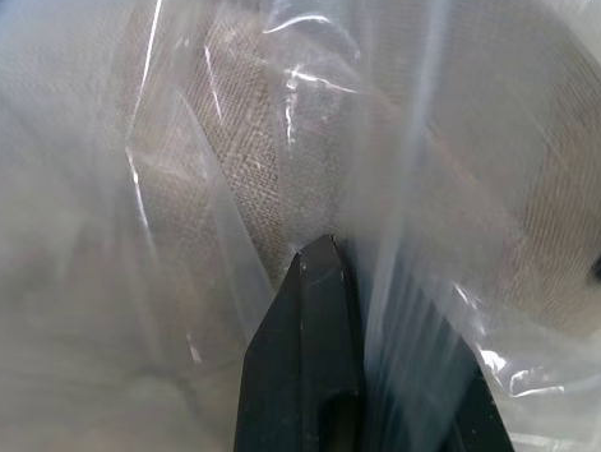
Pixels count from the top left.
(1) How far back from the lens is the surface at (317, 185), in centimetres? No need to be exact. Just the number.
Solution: 10
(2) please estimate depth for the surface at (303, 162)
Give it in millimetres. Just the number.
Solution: 99
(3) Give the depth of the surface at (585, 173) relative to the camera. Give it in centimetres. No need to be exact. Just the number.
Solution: 10
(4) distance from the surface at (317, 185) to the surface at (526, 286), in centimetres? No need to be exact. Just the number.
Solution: 5
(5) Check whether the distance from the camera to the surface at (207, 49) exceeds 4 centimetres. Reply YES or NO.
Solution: YES.
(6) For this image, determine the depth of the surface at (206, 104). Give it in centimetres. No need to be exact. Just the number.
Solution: 10
